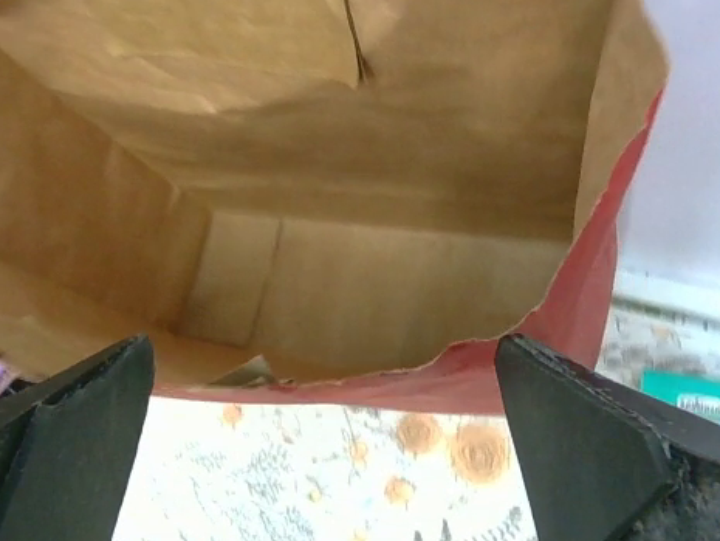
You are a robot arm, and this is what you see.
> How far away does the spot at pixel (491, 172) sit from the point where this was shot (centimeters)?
33.1 cm
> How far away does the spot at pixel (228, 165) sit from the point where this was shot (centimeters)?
39.6 cm
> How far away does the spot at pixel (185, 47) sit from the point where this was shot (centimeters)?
28.3 cm
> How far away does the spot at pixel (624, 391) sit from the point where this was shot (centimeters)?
10.3 cm
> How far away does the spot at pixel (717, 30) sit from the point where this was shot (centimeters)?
22.1 cm
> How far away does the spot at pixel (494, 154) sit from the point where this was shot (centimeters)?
30.8 cm
